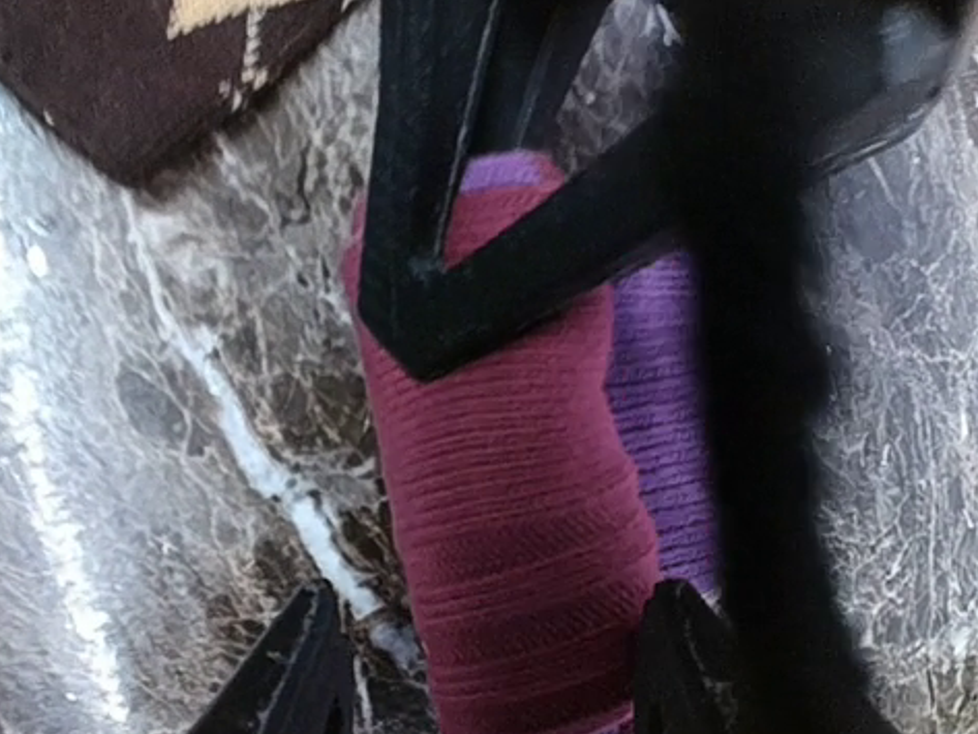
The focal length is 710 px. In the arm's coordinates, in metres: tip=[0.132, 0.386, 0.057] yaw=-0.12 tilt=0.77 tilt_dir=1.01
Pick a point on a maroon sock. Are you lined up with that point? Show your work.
Maroon sock: at (528, 544)
Where the gripper would land if lowered straight down: (464, 601)
Offset right in the image ≈ 0.007 m
Offset up in the image ≈ 0.007 m
Image right, in the arm's axes = (cos(yaw), sin(yaw)) = (cos(-0.12), sin(-0.12)) = (0.993, -0.120)
Image up, in the arm's axes = (-sin(yaw), cos(yaw)) = (0.120, 0.993)
Move = offset right × image right + offset up × image up = 0.007 × (0.993, -0.120) + 0.007 × (0.120, 0.993) = (0.008, 0.006) m
Goal = tip + move = (0.132, 0.386) + (0.008, 0.006) = (0.140, 0.392) m
Length of the move = √(0.008² + 0.006²) = 0.010 m
Lined up (within 0.02 m)? 0.010 < 0.02, so yes
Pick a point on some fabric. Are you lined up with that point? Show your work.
Fabric: at (137, 1)
Where the gripper would land if lowered straight down: (464, 601)
Offset right in the image ≈ -0.053 m
Offset up in the image ≈ 0.097 m
Image right, in the arm's axes = (cos(yaw), sin(yaw)) = (cos(-0.12), sin(-0.12)) = (0.993, -0.120)
Image up, in the arm's axes = (-sin(yaw), cos(yaw)) = (0.120, 0.993)
Move = offset right × image right + offset up × image up = -0.053 × (0.993, -0.120) + 0.097 × (0.120, 0.993) = (-0.041, 0.103) m
Goal = tip + move = (0.132, 0.386) + (-0.041, 0.103) = (0.091, 0.489) m
Length of the move = √((-0.041)² + 0.103²) = 0.111 m
Lined up (within 0.02 m)? 0.111 ≥ 0.02, so no
